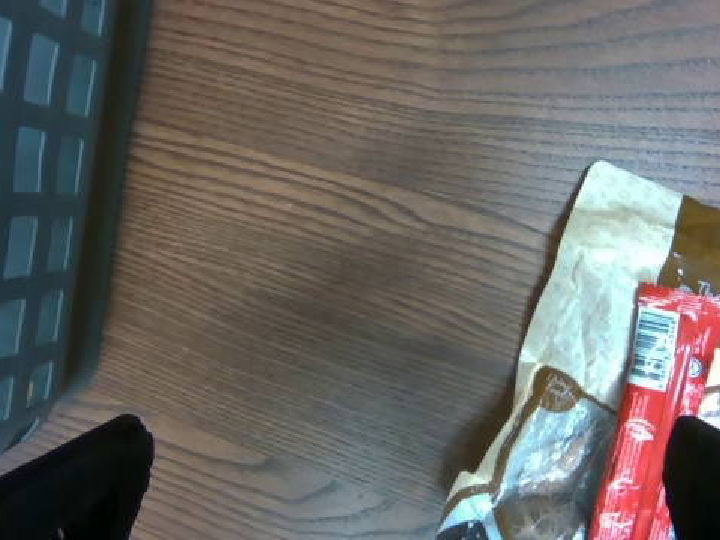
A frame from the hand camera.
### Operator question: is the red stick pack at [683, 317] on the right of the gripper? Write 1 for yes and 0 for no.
1

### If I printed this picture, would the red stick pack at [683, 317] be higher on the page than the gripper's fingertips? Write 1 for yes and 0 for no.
1.

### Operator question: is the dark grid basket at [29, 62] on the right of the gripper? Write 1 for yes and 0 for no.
0

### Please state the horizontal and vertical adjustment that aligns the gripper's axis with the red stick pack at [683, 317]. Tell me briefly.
You'd move 11.7 centimetres right and 3.2 centimetres down.

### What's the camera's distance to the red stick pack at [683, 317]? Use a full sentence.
The red stick pack at [683, 317] sits 19.9 centimetres from the camera.

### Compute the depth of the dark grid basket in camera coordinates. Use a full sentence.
The range from the camera to the dark grid basket is 18.5 centimetres.

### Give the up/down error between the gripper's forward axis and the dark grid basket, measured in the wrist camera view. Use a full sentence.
From the hand camera's perspective, the dark grid basket is offset from the gripper centerline by 6.3 centimetres up.

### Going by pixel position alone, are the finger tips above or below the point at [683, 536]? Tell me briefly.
In the 2D image, the finger tips are above the point at [683, 536].

